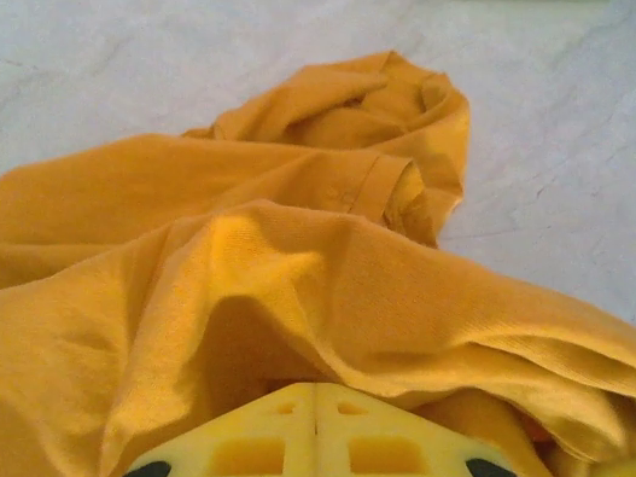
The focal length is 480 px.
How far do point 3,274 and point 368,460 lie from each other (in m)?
0.175

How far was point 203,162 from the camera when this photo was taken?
9.12 inches

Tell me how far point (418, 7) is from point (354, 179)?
22.5 centimetres

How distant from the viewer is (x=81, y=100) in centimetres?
27.3

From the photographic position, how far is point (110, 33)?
0.296m

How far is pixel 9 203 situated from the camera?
0.644 feet

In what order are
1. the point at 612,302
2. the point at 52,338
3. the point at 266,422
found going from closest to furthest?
the point at 266,422, the point at 52,338, the point at 612,302

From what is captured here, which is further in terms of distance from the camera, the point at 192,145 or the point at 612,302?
the point at 612,302

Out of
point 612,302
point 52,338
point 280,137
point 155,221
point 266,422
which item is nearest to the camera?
point 266,422

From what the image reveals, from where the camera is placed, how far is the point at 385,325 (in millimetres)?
91

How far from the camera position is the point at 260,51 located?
1.050ft

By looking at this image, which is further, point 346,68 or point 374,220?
point 346,68

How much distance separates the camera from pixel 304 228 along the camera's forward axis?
0.103 m

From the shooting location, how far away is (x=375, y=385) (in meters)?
0.092

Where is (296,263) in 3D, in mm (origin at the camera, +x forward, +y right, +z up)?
(102, -5, -5)

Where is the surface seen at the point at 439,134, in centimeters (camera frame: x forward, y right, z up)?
(29.4, 7.6, 6.5)

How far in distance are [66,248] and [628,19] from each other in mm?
519

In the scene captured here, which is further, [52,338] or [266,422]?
[52,338]

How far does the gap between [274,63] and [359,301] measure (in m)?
0.262

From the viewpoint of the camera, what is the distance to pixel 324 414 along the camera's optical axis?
7.5cm

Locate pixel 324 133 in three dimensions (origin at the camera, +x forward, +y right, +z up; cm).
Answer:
(27.4, 0.4, 6.1)

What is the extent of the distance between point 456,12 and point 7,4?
12.84 inches

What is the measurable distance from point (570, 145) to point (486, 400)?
32.0cm
